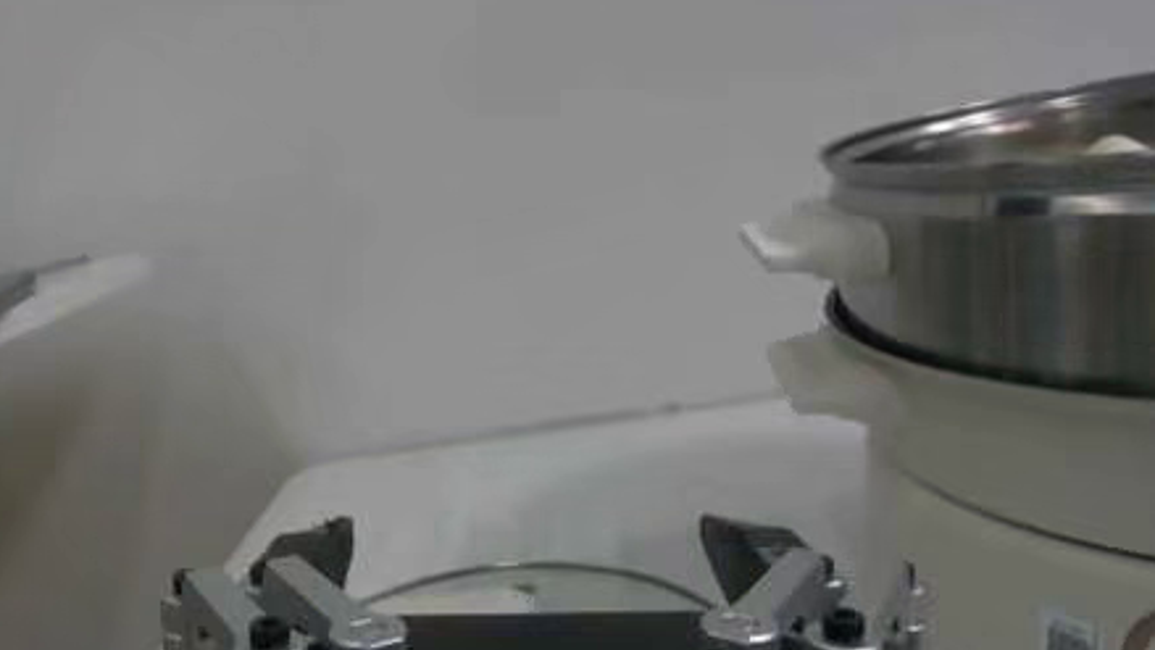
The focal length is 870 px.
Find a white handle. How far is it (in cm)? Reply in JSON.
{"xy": [824, 240], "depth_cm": 33.6}
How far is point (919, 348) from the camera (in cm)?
31.9
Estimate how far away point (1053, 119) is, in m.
0.45
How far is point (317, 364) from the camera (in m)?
0.76
